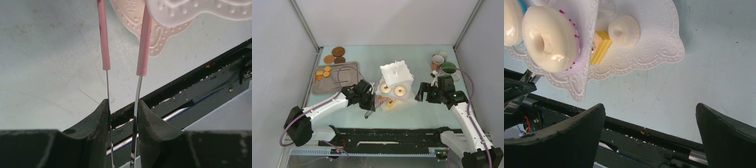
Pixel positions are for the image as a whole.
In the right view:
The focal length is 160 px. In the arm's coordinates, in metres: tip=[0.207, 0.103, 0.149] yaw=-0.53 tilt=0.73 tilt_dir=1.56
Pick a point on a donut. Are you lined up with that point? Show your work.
Donut: pixel (549, 38)
Going straight down, the gripper lands at: (684, 76)
Error right in the picture ≈ -0.091 m
Error up in the picture ≈ 0.065 m
Picture right, in the arm's axes = (cos(yaw), sin(yaw)) = (cos(-0.53), sin(-0.53)) = (0.863, -0.506)
Picture up, in the arm's axes = (-sin(yaw), cos(yaw)) = (0.506, 0.863)
Move = error right · picture right + error up · picture up = -0.091 · (0.863, -0.506) + 0.065 · (0.506, 0.863) = (-0.046, 0.102) m
New position = tip + move = (0.207, 0.103) + (-0.046, 0.102) = (0.161, 0.205) m
Length of the move = √((-0.046)² + 0.102²) = 0.112 m
Lined up (within 0.02 m)? 0.112 ≥ 0.02, so no
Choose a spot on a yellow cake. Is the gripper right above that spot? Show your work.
Yellow cake: pixel (601, 47)
Going straight down, the gripper lands at: (684, 76)
Error right in the picture ≈ -0.151 m
Error up in the picture ≈ 0.053 m
Picture right, in the arm's axes = (cos(yaw), sin(yaw)) = (cos(-0.53), sin(-0.53)) = (0.863, -0.506)
Picture up, in the arm's axes = (-sin(yaw), cos(yaw)) = (0.506, 0.863)
Move = error right · picture right + error up · picture up = -0.151 · (0.863, -0.506) + 0.053 · (0.506, 0.863) = (-0.103, 0.122) m
New position = tip + move = (0.207, 0.103) + (-0.103, 0.122) = (0.104, 0.225) m
Length of the move = √((-0.103)² + 0.122²) = 0.160 m
Lined up (within 0.02 m)? 0.160 ≥ 0.02, so no
